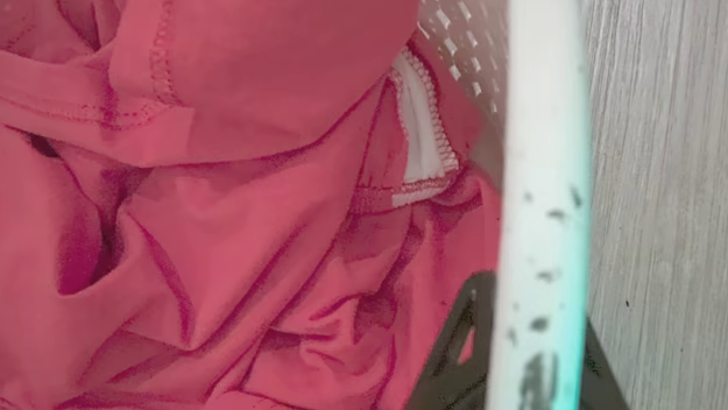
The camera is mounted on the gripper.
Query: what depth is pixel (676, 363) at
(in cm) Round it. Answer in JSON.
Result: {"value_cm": 22}
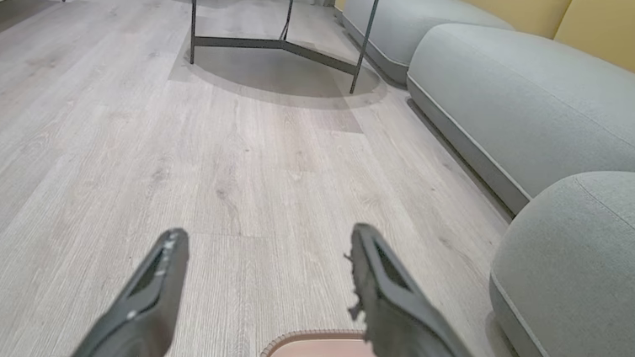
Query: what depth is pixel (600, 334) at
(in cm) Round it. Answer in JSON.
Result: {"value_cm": 55}
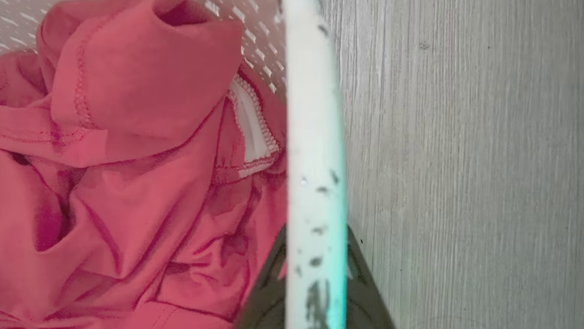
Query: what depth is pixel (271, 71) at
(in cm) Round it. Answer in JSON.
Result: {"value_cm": 17}
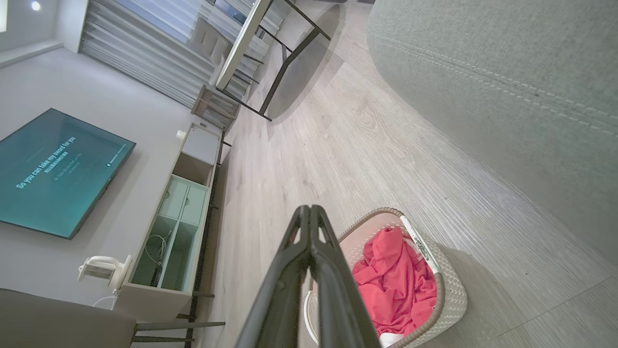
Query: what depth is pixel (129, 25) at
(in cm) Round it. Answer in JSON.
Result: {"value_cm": 328}
